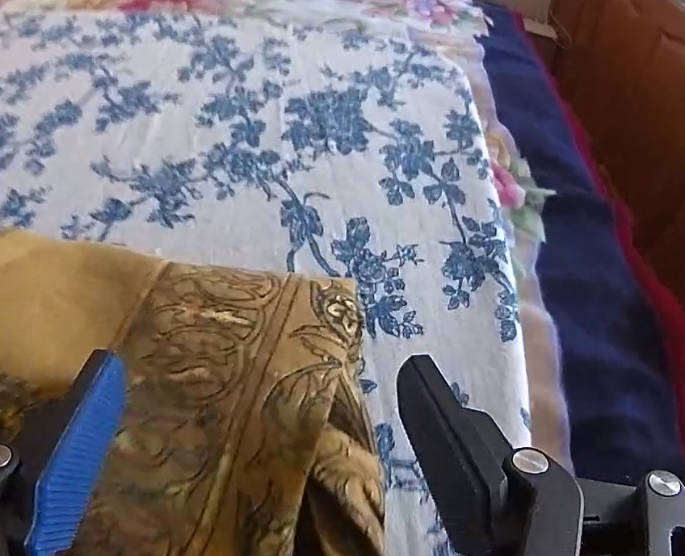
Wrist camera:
the floral bedspread seen at (194, 114) distance to camera = 22.7 centimetres
